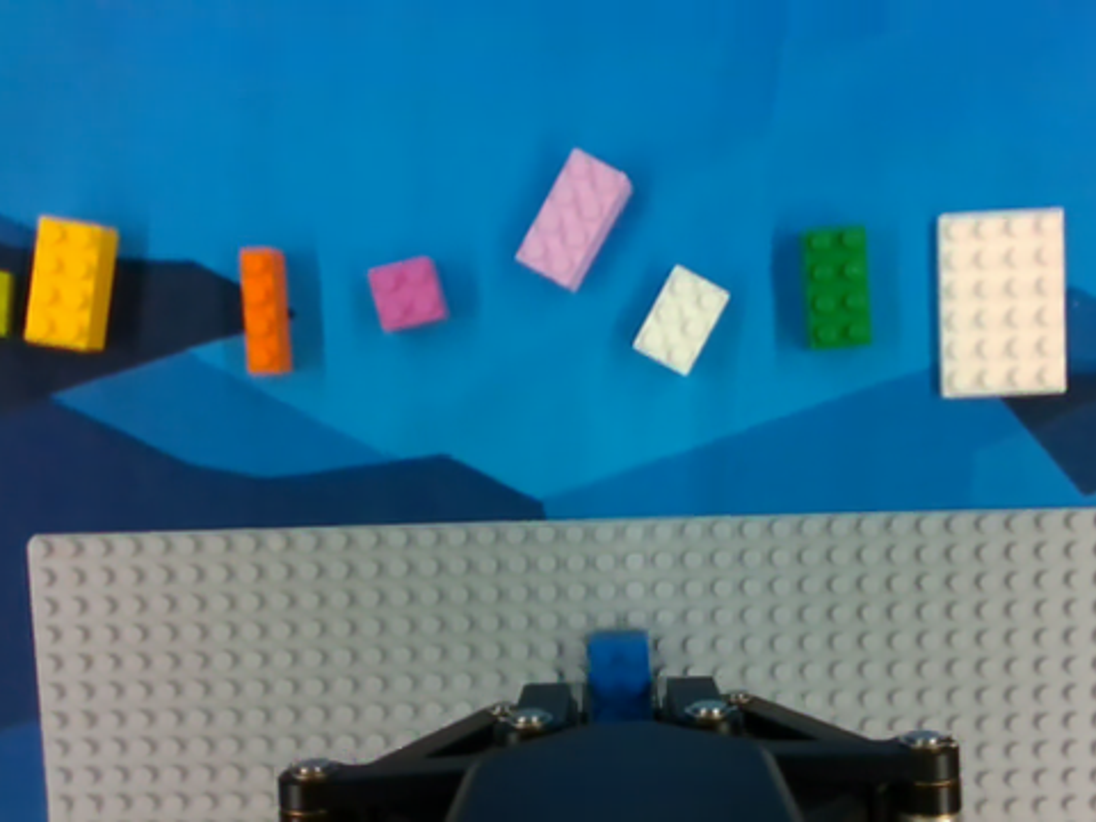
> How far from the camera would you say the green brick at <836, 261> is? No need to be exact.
27 centimeters
